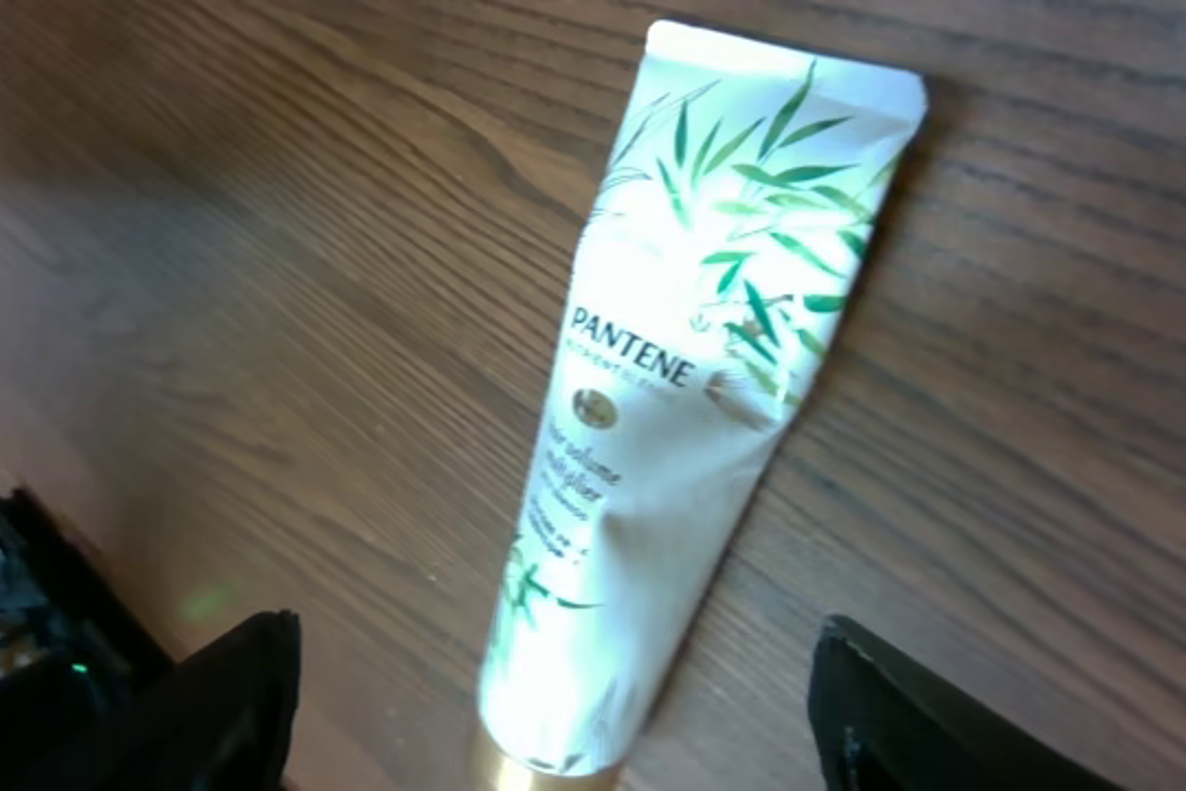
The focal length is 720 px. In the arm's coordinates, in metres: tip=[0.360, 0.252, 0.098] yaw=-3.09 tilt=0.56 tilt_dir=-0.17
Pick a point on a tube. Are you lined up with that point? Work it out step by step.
Tube: at (769, 128)
Going straight down, the gripper lands at: (739, 455)
Gap right in the image ≈ 0.002 m
Gap up in the image ≈ 0.069 m
Image right, in the arm's axes = (cos(yaw), sin(yaw)) = (cos(-3.09), sin(-3.09)) = (-0.999, -0.052)
Image up, in the arm's axes = (-sin(yaw), cos(yaw)) = (0.052, -0.999)
Move = gap right × image right + gap up × image up = 0.002 × (-0.999, -0.052) + 0.069 × (0.052, -0.999) = (0.002, -0.069) m
New position = tip + move = (0.360, 0.252) + (0.002, -0.069) = (0.362, 0.183) m
Length of the move = √(0.002² + (-0.069)²) = 0.069 m
Lined up (within 0.02 m)? 0.069 ≥ 0.02, so no
